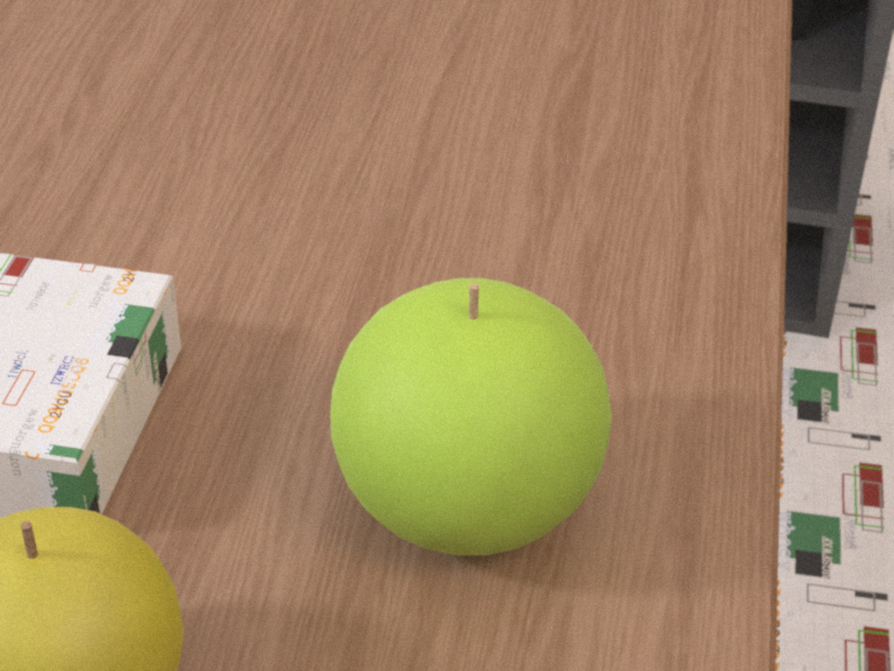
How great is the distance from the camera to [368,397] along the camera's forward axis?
1.438 ft

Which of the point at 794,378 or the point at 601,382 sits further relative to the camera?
the point at 794,378

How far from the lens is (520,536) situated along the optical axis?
1.464ft

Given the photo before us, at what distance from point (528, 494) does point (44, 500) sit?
13.9cm

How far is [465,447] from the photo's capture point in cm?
42.7

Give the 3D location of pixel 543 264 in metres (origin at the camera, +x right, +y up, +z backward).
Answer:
(0.033, 0.024, -0.576)

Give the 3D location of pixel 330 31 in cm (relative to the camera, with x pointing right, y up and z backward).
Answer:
(-4.8, 12.6, -69.4)

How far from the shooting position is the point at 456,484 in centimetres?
43.0

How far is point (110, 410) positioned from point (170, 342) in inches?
2.09

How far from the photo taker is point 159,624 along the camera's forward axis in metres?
0.399

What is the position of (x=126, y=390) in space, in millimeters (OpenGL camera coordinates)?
(-94, -16, -490)

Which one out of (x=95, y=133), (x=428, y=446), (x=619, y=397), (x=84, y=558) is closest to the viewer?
(x=84, y=558)

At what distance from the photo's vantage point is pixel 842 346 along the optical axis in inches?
69.42

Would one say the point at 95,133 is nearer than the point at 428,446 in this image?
No

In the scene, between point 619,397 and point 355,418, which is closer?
point 355,418

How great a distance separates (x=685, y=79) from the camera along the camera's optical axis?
0.669 metres

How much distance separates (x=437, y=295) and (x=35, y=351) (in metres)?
0.126

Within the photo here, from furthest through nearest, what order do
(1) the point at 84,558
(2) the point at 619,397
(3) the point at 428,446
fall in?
(2) the point at 619,397
(3) the point at 428,446
(1) the point at 84,558

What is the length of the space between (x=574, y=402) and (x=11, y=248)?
0.777 feet

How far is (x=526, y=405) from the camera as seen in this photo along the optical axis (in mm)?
430

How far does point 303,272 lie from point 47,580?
20.4cm

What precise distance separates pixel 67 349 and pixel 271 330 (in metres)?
0.077

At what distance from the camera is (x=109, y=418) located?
1.570 feet
